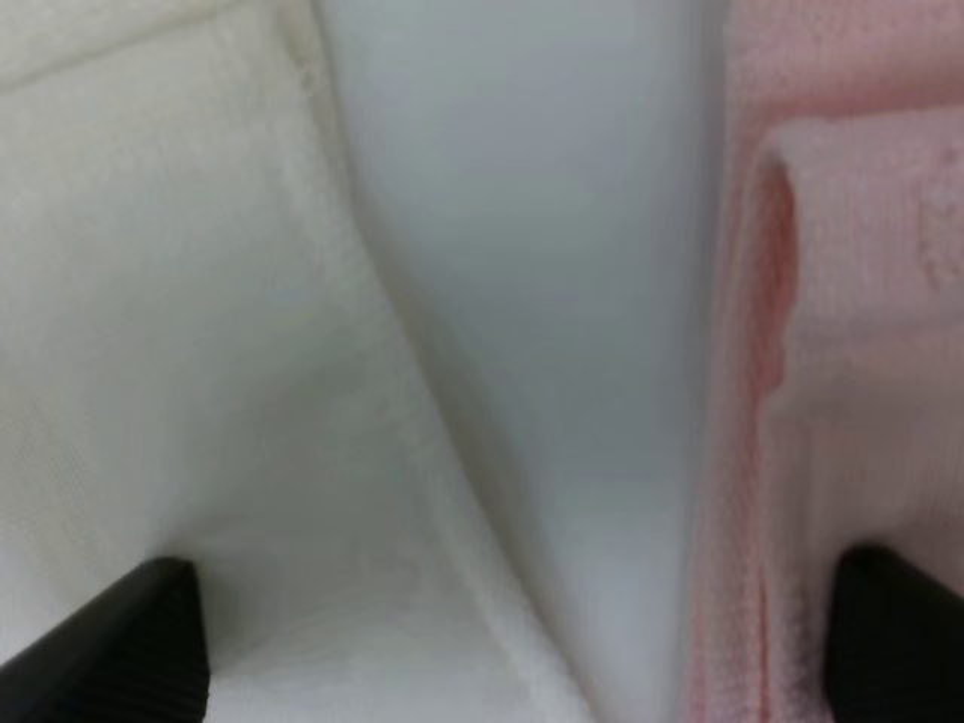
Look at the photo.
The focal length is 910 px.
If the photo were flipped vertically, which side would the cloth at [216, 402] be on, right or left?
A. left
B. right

A

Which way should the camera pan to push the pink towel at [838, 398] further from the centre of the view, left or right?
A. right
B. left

B

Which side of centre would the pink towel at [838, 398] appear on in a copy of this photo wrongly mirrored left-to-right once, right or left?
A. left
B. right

A

